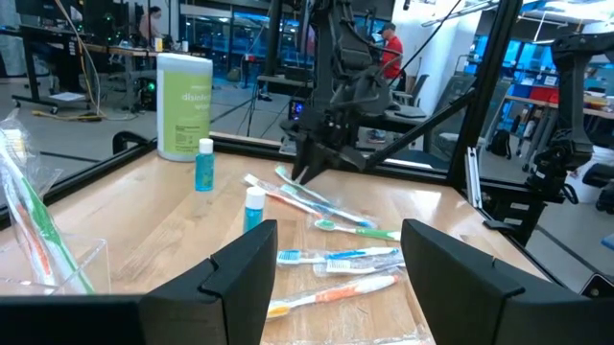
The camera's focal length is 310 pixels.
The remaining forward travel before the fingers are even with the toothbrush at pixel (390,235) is 33 cm.
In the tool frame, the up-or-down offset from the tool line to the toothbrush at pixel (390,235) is 20 cm down.
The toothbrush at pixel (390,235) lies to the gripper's right.
